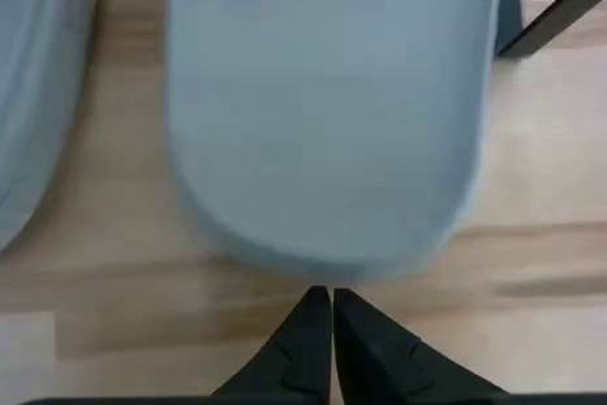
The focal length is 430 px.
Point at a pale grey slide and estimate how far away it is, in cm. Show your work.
Location: (326, 89)
Edge pixels: (167, 139), (479, 139)
Size in pixels = 479 - 167 = 312 px
True size ~ 7.5 cm
Depth = focal length * true size / size in pixels = 430 * 7.5 / 312 = 10.3 cm
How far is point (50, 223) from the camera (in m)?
0.116
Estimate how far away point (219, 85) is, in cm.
10.1
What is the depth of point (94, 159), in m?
0.119
